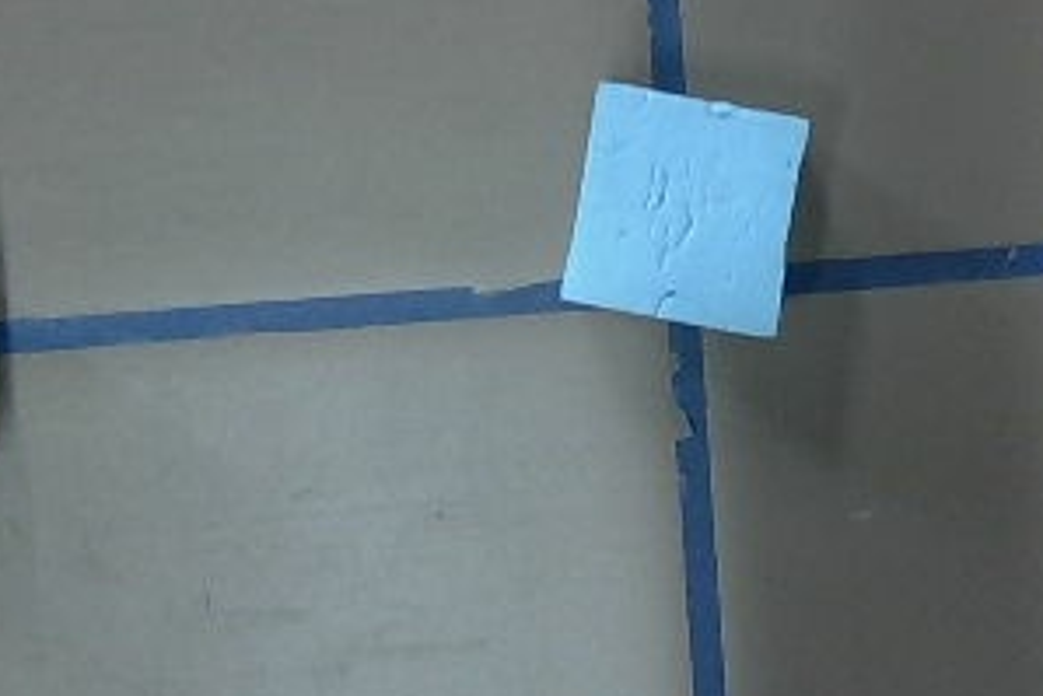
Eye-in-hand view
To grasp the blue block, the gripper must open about 5.5cm.
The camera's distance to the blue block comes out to 43.3cm.
